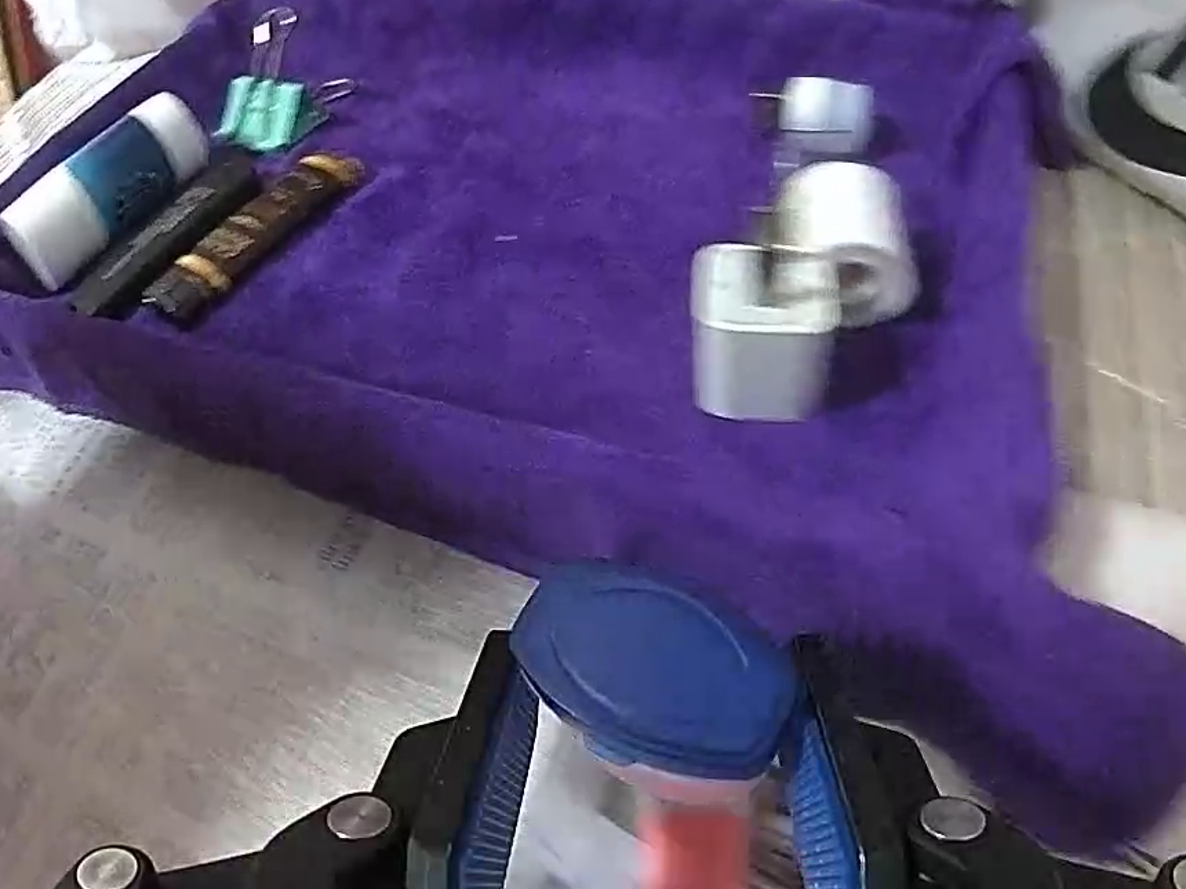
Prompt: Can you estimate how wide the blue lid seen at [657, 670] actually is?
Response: 2.3 centimeters or so.

